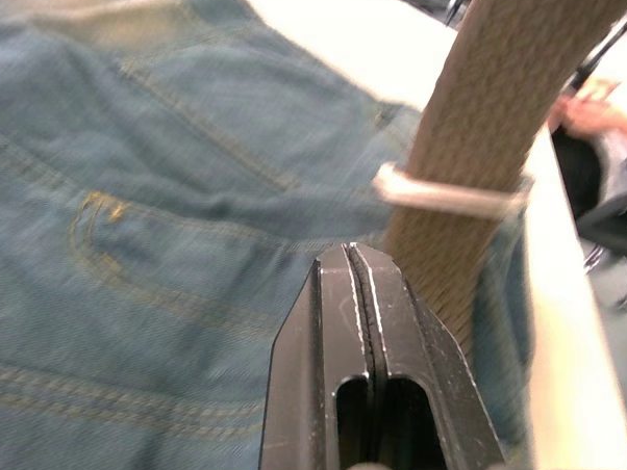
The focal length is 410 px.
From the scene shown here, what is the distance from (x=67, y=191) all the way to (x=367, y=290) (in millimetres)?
161

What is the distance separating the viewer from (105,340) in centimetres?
14.7

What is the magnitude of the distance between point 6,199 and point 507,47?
0.19m

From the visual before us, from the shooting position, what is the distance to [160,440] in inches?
5.29

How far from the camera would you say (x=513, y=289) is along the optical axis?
22.9 cm

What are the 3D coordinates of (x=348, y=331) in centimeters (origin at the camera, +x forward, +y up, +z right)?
(6.4, -1.5, 0.5)

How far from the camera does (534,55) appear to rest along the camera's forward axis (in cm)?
12.3

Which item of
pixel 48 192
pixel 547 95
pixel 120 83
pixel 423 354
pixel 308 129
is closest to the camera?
pixel 423 354

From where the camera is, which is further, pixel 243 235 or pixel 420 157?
pixel 243 235

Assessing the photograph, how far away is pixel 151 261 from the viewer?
173mm

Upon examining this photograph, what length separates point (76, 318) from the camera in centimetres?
14.7

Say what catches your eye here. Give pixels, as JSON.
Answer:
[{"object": "buckle", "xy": [452, 194]}]

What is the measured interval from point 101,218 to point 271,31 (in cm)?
22.5

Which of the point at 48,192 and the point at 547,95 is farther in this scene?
the point at 48,192

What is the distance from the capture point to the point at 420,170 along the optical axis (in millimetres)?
145

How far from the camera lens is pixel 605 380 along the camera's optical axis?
249mm

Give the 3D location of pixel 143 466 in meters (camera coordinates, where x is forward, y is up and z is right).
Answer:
(0.129, -0.072, -0.053)

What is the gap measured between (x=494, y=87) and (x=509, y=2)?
0.077ft
